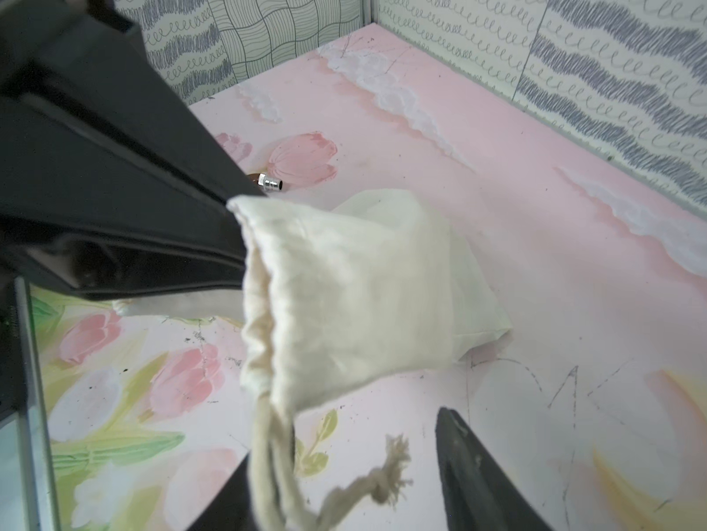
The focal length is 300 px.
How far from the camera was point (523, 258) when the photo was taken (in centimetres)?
34.4

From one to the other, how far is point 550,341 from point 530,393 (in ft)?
0.184

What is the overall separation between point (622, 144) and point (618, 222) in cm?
13.6

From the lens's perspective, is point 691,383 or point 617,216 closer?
point 691,383

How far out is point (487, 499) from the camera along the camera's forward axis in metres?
0.063

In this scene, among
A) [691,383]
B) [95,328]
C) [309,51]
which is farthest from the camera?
[309,51]

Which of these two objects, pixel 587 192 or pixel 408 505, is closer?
pixel 408 505

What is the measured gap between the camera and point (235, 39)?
56.2 cm

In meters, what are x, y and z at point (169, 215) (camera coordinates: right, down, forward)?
(-0.043, -0.011, 0.071)

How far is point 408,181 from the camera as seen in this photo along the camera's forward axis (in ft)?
1.361

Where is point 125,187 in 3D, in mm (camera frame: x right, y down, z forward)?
(-50, -16, 66)

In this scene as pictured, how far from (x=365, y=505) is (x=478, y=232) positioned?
0.957 ft

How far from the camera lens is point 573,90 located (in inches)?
16.62

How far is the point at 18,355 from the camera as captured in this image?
330 mm

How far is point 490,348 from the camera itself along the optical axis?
0.298 m

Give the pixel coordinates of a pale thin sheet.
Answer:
[479,303]

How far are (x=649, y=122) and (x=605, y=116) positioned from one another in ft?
0.169

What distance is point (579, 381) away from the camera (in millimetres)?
278

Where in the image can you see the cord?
(262, 459)
